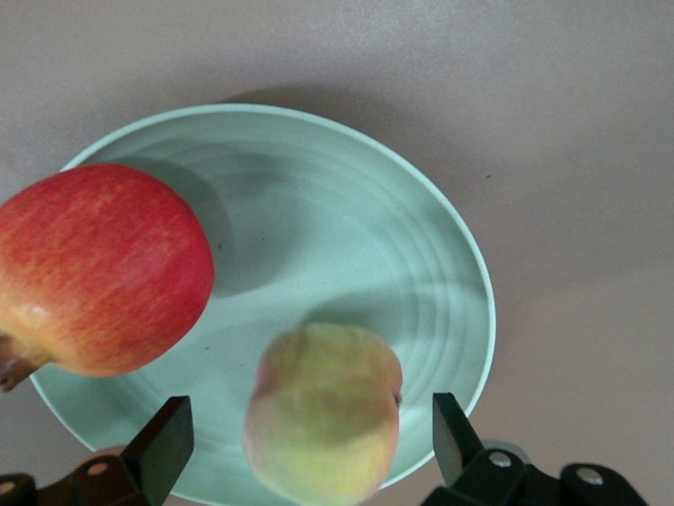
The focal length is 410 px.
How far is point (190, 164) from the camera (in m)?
0.178
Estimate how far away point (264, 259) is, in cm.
20.1
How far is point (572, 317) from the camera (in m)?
0.218
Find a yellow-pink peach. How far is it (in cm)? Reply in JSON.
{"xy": [324, 412], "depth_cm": 16.5}
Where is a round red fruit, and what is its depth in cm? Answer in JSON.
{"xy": [100, 269], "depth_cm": 12.8}
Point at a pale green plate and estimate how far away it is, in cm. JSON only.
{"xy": [348, 211], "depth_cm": 19.0}
